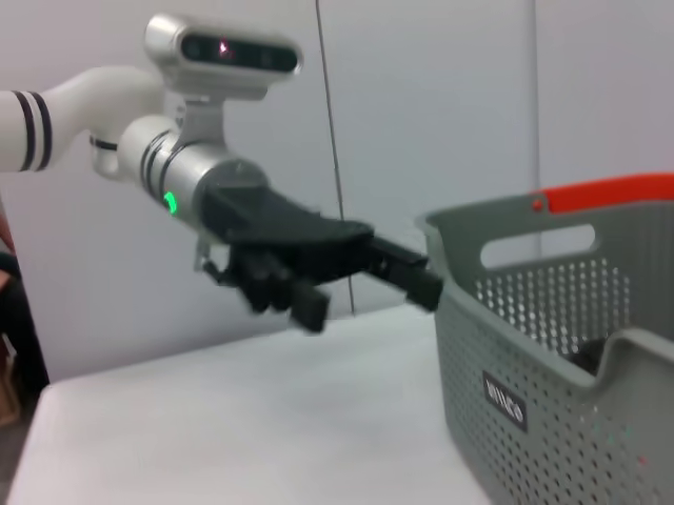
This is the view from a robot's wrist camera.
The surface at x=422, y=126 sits 81 centimeters from the camera.
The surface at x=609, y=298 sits 60 centimeters from the camera.
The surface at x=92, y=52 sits 70 centimeters from the camera.
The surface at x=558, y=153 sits 85 centimeters from the camera.
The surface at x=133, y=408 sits 66 centimeters from the camera.
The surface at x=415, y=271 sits 40 centimeters from the camera.
